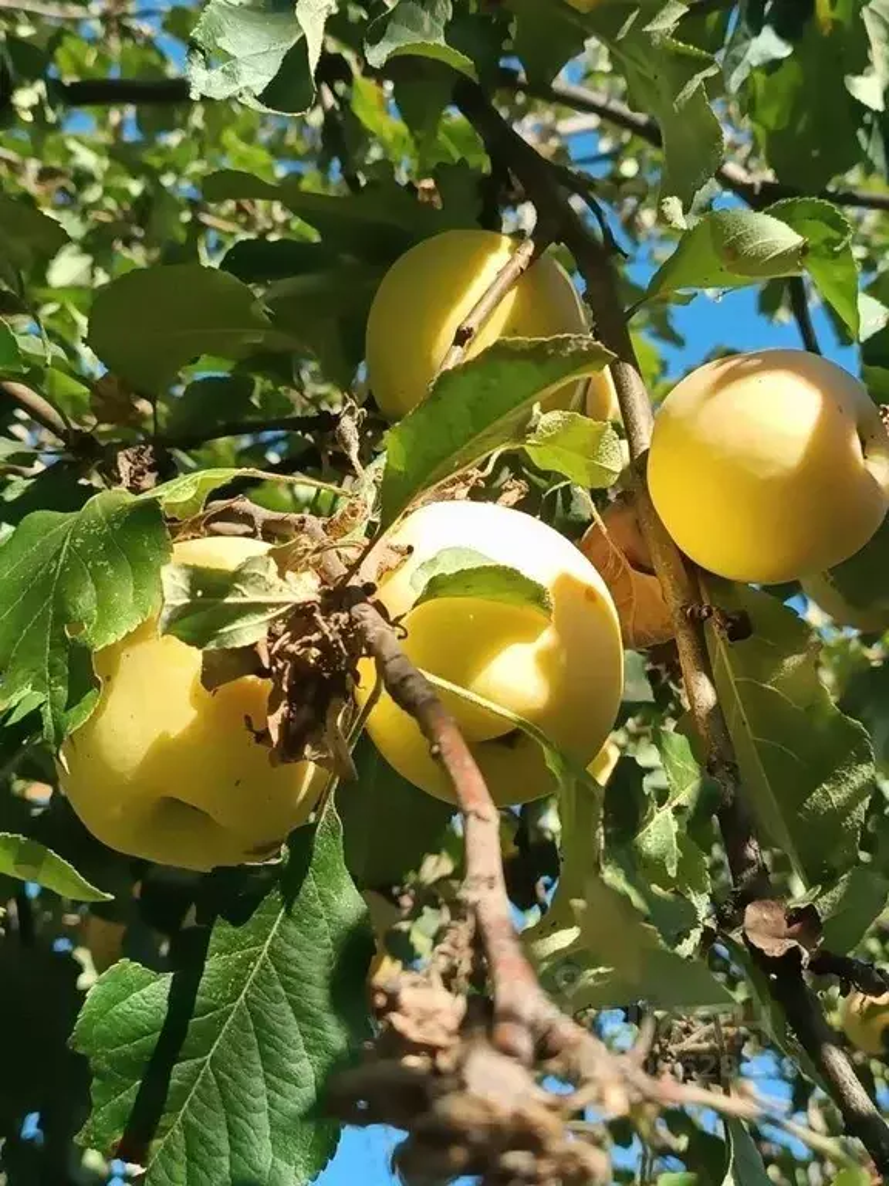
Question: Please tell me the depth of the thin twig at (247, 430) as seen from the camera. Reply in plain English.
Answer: Looking through the camera, the thin twig at (247, 430) is about 24.0 in away.

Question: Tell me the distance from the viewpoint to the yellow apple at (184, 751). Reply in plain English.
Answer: The range from the camera to the yellow apple at (184, 751) is 17.9 in.

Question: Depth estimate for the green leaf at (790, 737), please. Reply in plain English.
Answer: In camera coordinates, the green leaf at (790, 737) has a depth of 19.8 in.

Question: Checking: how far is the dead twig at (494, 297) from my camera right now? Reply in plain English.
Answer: The image puts the dead twig at (494, 297) at a depth of 20.4 in.

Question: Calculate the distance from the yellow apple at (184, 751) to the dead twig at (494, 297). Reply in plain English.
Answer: As the crow flies, the yellow apple at (184, 751) to the dead twig at (494, 297) is 5.7 in.

